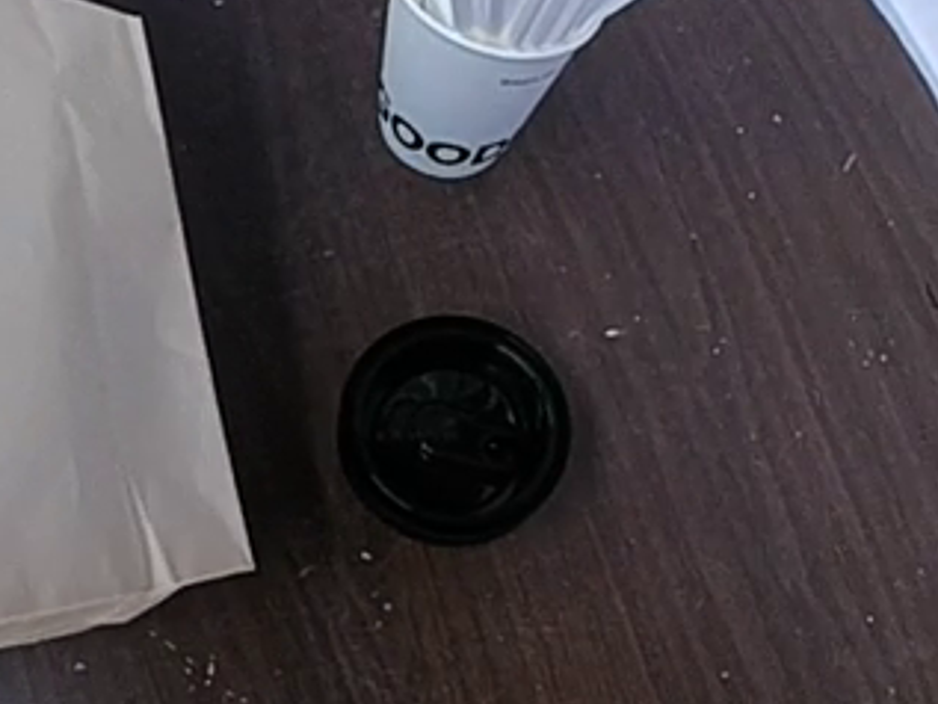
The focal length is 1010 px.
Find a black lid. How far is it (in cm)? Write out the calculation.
Position in the image: (457, 424)
Edges: (341, 430), (569, 430)
Span in pixels = 569 − 341 = 228 px
Physical span ≈ 8.8 cm
Distance = focal length × physical span / span in pixels = 1010 × 8.8 / 228 = 39.0 cm
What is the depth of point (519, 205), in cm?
46.0
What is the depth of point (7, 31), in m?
0.293
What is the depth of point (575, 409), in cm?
42.5
